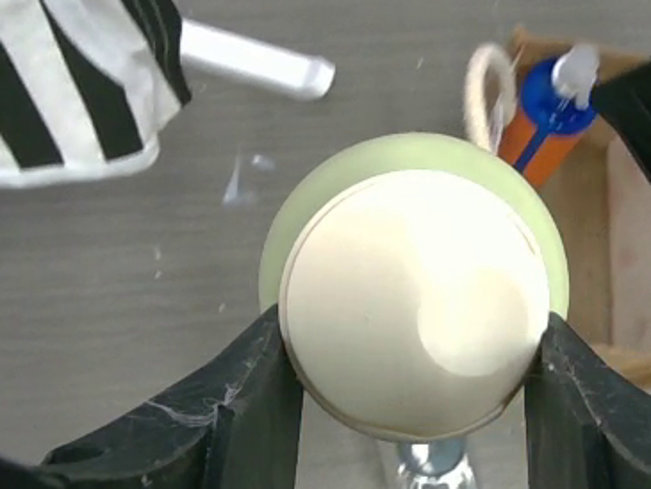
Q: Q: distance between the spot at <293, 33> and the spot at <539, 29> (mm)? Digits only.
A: 222
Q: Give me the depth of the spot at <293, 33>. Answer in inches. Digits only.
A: 24.3
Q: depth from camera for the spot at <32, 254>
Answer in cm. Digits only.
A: 56.8
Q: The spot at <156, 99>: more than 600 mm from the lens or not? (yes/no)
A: no
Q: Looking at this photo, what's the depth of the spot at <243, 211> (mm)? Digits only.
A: 575
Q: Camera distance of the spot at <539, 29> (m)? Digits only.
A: 0.617
